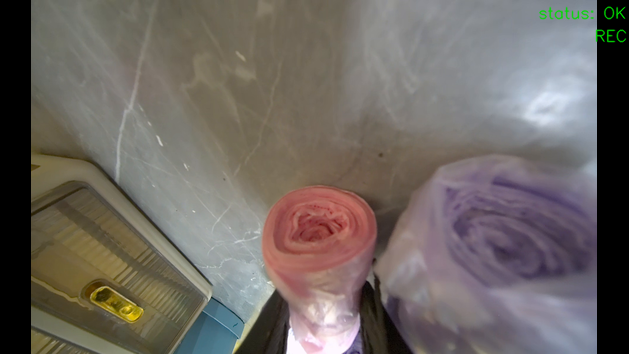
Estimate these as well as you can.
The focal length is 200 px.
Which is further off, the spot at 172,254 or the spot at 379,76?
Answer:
Out of the spot at 172,254 and the spot at 379,76, the one further from the camera is the spot at 172,254.
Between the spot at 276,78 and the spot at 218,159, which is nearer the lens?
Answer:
Weighing the spot at 218,159 against the spot at 276,78 for camera distance, the nearer is the spot at 276,78.
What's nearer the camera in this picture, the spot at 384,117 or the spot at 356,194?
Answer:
Of the spot at 356,194 and the spot at 384,117, the one nearer the lens is the spot at 384,117.
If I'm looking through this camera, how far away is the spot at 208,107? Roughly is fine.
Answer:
Relative to the camera, the spot at 208,107 sits at a depth of 80 millimetres.
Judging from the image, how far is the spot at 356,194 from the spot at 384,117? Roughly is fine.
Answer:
As the crow flies, the spot at 356,194 to the spot at 384,117 is 30 millimetres.
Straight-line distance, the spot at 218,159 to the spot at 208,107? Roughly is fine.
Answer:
distance from the spot at 218,159 to the spot at 208,107 is roughly 26 millimetres
